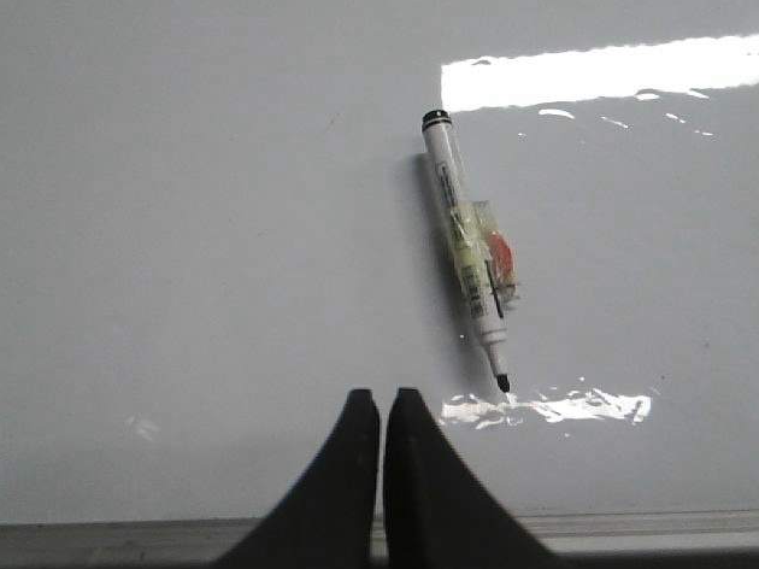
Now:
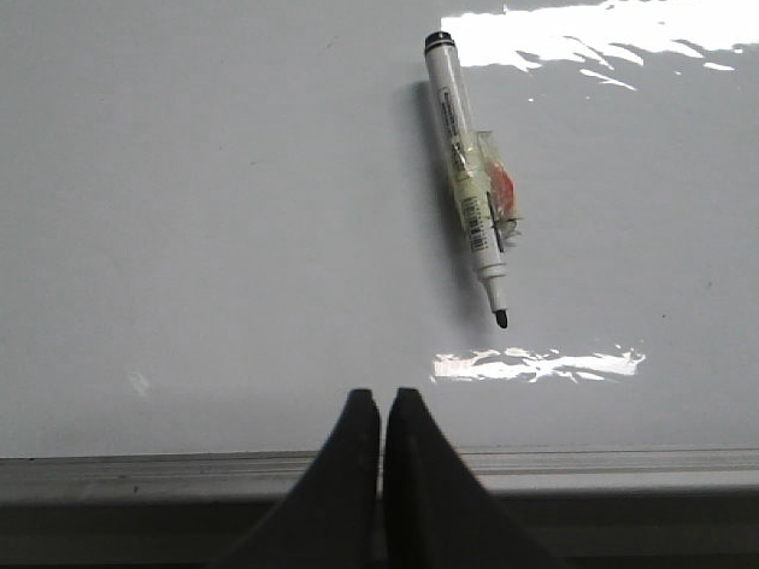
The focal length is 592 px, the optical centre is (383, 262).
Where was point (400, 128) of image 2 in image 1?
[402, 196]
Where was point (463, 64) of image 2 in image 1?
[458, 140]
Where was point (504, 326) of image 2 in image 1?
[506, 389]
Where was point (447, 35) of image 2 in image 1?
[444, 113]
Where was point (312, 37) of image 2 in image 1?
[319, 113]
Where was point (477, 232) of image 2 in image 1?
[477, 298]
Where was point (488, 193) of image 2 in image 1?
[486, 261]
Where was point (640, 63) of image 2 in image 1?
[630, 133]
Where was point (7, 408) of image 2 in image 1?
[20, 473]
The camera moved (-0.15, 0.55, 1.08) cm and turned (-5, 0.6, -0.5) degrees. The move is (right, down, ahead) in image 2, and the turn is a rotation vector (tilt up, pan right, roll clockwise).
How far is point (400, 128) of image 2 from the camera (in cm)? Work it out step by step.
In image 1: (402, 196)
Lens distortion: small
Corrected for the turn = (402, 196) rotated by (5, -0.6, 0.5) degrees = (397, 143)
Shift in y = 143 − 128 = 15 px
Pixels from centre = 143 − 262 = -119 px
Depth = (focal length × move down − pixels from centre × move ahead) ÷ shift = (592 × 0.55 − (-119) × 1.08) ÷ 15 = (325.6 − (-128.52)) ÷ 15 = 454.12 ÷ 15 = 30.3 cm
